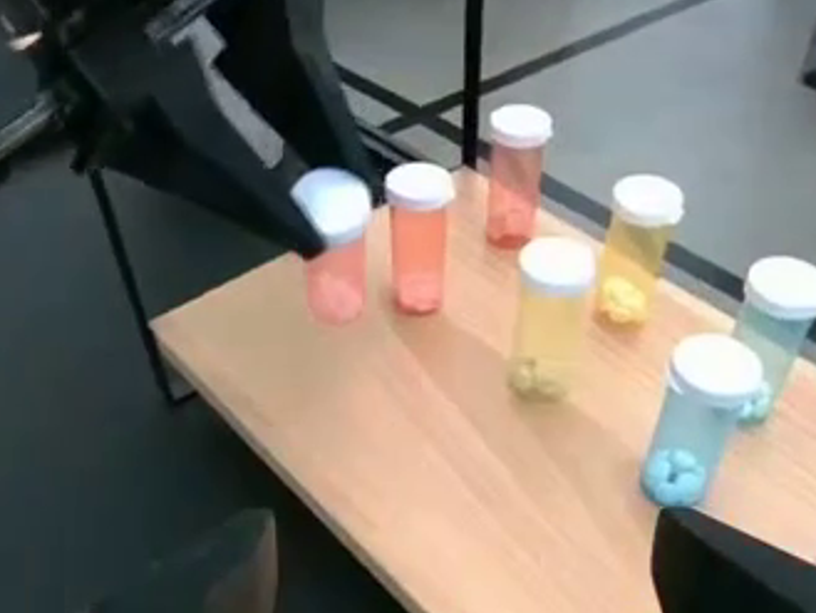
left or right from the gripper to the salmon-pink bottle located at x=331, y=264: left
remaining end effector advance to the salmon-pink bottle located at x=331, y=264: 7.3 in
